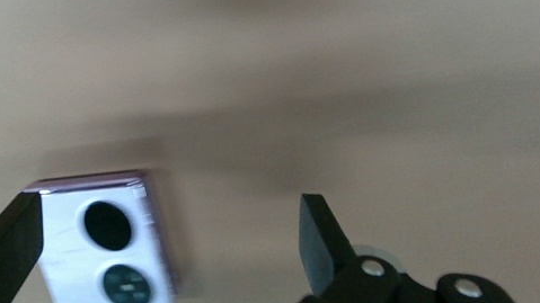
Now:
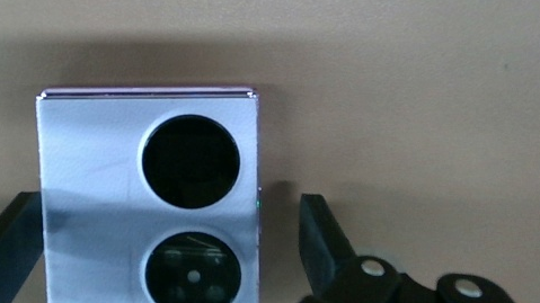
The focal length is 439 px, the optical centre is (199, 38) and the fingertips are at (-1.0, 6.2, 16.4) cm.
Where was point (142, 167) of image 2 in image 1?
[84, 229]
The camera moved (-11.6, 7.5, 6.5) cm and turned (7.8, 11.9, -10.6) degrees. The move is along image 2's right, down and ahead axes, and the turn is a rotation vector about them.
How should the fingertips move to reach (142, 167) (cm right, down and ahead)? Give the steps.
Match in image 1: (84, 229)
Lens distortion: small
Without the rotation = (84, 229) rotated by (-7.8, -11.9, 10.6) degrees = (-80, 289)
Parallax in x = -80 − 142 = -222 px
Pixels from centre = -80 − 199 = -279 px
Depth = (focal length × move right − pixels from centre × move ahead) ÷ parallax = (439 × (-11.6) − (-279) × 6.5) ÷ (-222) = (-5092.4 − (-1813.5)) ÷ (-222) = -3278.9 ÷ (-222) = 14.8 cm
Right of the camera = (x − centre x) × depth ÷ focal length = (142 − 199) × 14.8 ÷ 439 = -1.9 cm
Down from the camera = (y − centre y) × depth ÷ focal length = (167 − 38) × 14.8 ÷ 439 = 4.3 cm
Offset = (right, down, depth) − fingertips = (-1.9, 4.3, 14.8) − (-1.0, 6.2, 16.4) = (-0.9, -1.9, -1.6) cm
Between the fingers? no
